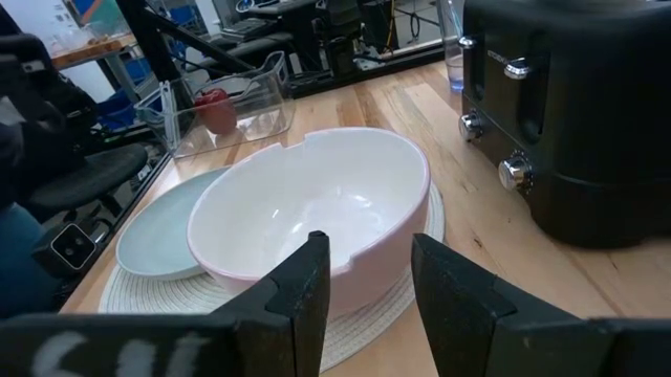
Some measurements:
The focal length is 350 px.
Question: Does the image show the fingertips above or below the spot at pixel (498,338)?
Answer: In the image, the fingertips are above the spot at pixel (498,338).

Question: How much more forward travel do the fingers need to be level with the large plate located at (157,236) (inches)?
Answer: That'd be 10.9 inches.

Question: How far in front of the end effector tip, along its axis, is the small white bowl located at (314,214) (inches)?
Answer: Approx. 8.7 inches.

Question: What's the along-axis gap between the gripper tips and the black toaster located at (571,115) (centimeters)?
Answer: Around 12.7 centimeters to go.

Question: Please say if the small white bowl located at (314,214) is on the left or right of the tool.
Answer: Left, judging by the image.

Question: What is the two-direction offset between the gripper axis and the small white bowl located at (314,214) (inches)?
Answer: Shift 1.4 inches to the left and 3.4 inches down.

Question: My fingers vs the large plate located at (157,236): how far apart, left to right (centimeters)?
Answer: From here, 23.0 centimeters to the left.

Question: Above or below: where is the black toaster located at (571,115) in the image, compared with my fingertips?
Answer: In the image, the black toaster located at (571,115) is above the fingertips.

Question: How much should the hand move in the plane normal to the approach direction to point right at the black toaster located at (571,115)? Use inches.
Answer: To line the gripper up with the black toaster located at (571,115) in its own frame, it should move 5.5 inches to the right and 1.0 inches up.

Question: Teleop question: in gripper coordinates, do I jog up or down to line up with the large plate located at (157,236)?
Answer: In the gripper frame, pointing straight at the large plate located at (157,236) requires the gripper to move down.

